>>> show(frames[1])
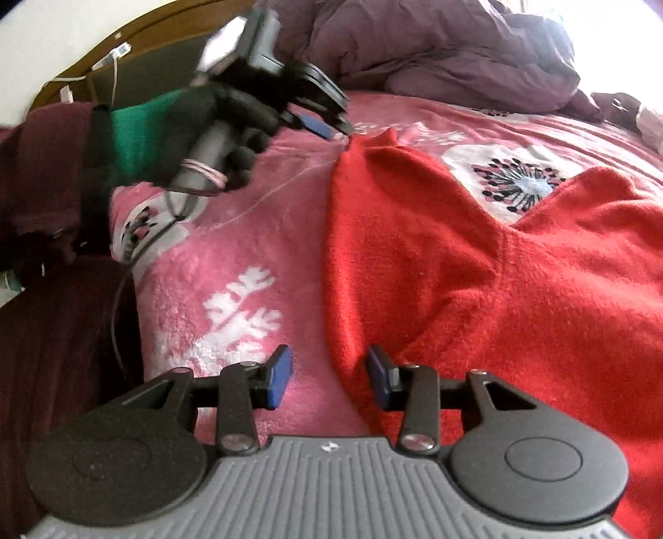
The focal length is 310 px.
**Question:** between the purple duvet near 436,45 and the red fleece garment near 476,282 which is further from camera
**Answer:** The purple duvet.

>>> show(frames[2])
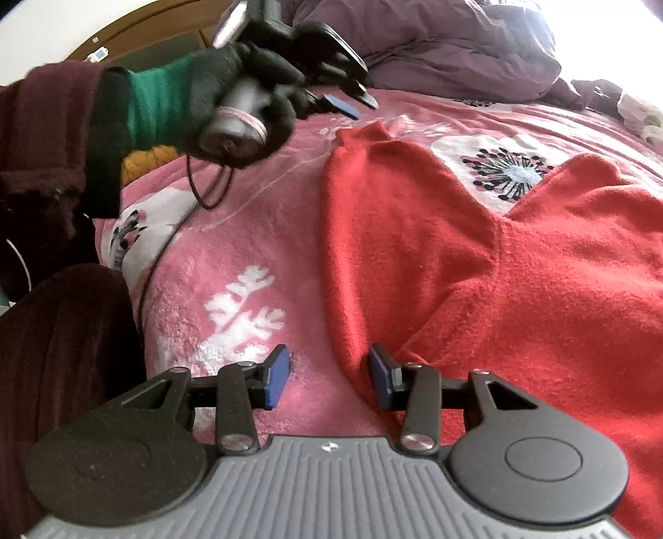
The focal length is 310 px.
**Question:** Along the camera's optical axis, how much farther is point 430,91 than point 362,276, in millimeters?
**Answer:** 360 mm.

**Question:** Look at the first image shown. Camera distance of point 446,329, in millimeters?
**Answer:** 138 mm.

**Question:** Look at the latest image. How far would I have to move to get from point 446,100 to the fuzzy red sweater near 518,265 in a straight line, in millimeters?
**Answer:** 504 mm.

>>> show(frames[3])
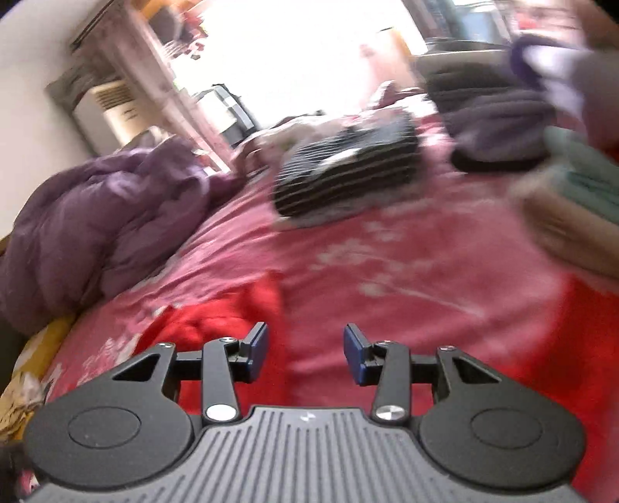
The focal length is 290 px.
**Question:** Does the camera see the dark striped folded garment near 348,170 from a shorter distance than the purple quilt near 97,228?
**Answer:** Yes.

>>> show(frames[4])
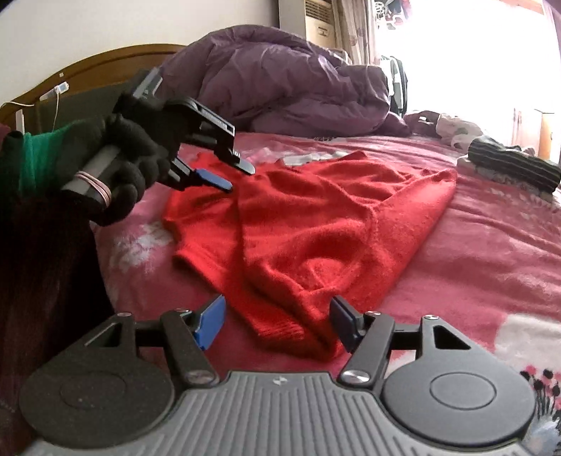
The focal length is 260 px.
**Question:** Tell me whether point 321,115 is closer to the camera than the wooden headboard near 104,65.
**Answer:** Yes.

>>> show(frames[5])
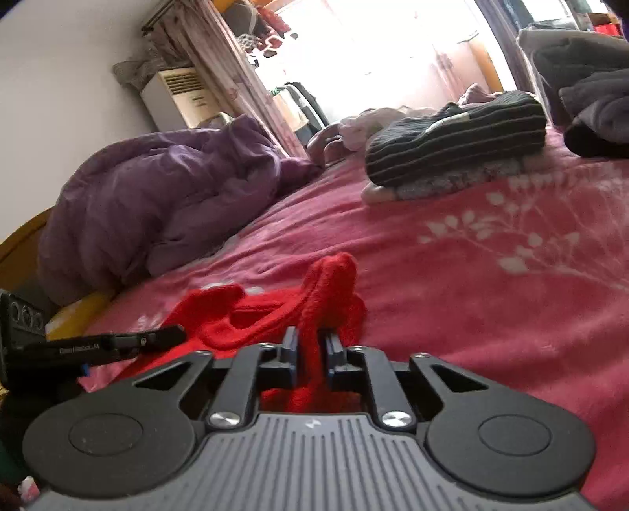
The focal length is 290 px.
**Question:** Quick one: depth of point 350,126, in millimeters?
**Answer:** 636 mm.

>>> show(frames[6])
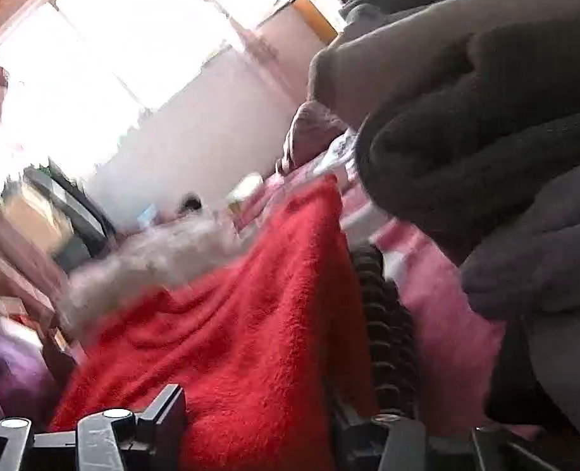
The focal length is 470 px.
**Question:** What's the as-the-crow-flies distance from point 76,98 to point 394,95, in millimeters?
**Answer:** 3273 mm.

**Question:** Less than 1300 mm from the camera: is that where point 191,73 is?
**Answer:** No.

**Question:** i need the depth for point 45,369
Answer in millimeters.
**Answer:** 645 mm.

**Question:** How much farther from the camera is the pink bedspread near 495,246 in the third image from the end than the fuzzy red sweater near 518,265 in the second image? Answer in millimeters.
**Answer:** 48 mm.

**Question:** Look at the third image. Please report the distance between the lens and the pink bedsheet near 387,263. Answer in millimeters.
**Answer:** 242 mm.

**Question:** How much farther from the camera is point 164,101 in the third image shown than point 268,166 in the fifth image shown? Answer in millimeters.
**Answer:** 1062 mm.

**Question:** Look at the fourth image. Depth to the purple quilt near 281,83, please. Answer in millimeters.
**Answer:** 773 mm.

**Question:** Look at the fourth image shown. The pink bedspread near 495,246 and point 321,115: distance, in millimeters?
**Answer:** 662 mm.

